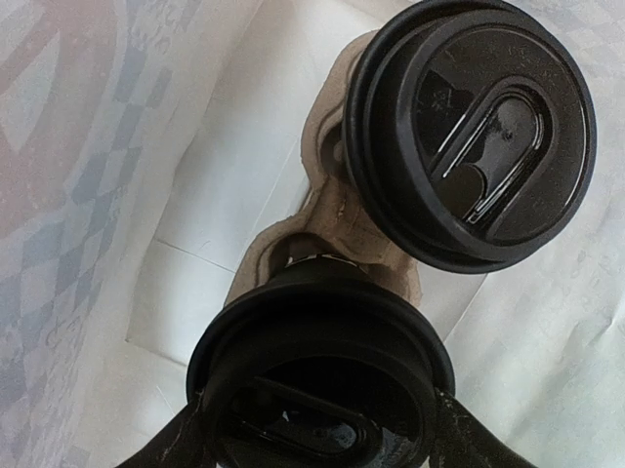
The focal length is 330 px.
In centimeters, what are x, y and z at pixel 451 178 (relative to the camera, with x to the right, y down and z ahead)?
(3.8, -1.8, 8.9)

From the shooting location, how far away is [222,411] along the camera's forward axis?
2.77 inches

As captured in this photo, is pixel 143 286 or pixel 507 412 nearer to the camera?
pixel 507 412

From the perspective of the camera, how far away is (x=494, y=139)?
0.284ft

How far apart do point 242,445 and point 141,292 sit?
0.277 m

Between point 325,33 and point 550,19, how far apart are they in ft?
0.609

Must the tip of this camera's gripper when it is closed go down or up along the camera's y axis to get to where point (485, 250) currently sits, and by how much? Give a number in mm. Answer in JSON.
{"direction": "up", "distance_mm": 50}

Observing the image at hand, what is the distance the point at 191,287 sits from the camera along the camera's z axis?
306 mm

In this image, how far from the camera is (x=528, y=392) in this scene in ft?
0.552

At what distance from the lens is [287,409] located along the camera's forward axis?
74mm

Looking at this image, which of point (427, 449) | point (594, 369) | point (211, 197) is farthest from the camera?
point (211, 197)

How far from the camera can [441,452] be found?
63mm

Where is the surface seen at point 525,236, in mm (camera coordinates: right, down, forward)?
(65, -1, 90)

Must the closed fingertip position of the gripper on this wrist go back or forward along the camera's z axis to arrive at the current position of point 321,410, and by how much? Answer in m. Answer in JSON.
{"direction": "back", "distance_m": 0.021}

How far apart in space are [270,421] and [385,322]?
0.130 feet

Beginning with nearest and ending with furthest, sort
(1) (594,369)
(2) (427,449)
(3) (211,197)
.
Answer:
(2) (427,449)
(1) (594,369)
(3) (211,197)

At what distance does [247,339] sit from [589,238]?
7.88 inches

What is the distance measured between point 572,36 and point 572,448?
11.20 inches

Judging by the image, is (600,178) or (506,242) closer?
(506,242)

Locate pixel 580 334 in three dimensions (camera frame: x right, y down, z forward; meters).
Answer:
(0.163, 0.059, 0.155)

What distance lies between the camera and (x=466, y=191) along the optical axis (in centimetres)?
9.0

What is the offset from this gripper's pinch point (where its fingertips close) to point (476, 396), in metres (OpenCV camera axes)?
(0.103, 0.050, 0.092)

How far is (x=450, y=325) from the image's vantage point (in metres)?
0.198

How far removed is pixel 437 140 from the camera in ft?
0.282

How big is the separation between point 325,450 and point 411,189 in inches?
2.88

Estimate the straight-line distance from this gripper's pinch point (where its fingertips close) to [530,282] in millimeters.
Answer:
155
